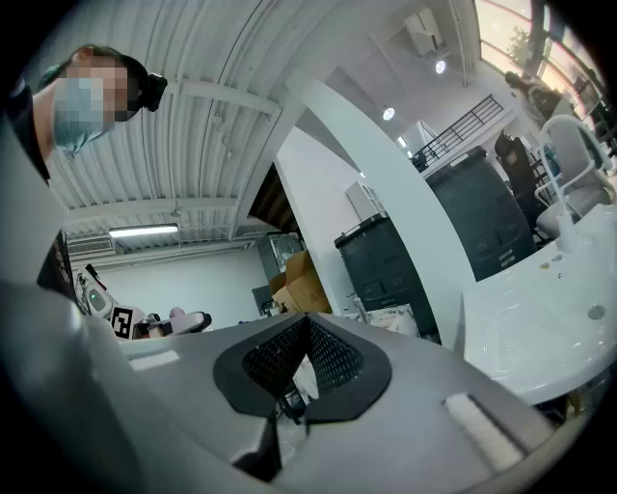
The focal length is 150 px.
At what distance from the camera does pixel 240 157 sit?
1721 mm

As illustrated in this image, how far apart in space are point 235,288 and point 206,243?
126.3cm

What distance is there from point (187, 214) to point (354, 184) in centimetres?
297.0

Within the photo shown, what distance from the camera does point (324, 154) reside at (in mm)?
2621

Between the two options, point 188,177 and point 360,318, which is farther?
point 188,177

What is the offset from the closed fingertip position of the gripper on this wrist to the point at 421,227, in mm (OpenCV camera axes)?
(467, -116, 399)

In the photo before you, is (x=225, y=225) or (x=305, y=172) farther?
(x=225, y=225)

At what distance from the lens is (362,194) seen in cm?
205.0

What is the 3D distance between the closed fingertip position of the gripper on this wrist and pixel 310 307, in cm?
127.1

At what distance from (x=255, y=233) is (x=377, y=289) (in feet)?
9.983

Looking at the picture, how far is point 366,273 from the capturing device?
1031 mm

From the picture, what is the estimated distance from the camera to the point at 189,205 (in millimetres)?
1892

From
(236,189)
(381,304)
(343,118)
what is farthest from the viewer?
(236,189)

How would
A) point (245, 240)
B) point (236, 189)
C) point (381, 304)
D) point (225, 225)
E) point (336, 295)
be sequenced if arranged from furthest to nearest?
1. point (245, 240)
2. point (225, 225)
3. point (236, 189)
4. point (336, 295)
5. point (381, 304)

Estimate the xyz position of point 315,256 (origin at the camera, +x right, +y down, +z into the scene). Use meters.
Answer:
(0.063, 0.122, 1.314)

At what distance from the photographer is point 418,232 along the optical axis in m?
0.516

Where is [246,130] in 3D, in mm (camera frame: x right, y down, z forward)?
(-746, -1338, 1410)

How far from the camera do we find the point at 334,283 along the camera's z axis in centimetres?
124.8

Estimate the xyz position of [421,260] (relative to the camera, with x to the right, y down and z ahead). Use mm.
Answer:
(471, 72, 517)

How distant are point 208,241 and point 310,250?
303.4cm

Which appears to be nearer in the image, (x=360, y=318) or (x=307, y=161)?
(x=360, y=318)

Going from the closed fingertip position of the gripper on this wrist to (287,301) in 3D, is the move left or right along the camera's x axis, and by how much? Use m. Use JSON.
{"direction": "left", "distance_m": 0.192}

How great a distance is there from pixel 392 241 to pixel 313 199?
3.433ft

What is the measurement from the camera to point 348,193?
2.227m

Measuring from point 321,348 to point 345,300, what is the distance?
49.79 inches

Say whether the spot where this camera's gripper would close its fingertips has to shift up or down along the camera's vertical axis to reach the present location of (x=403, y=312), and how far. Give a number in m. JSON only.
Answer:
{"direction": "down", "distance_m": 0.236}

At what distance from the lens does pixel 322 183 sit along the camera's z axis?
1.971m
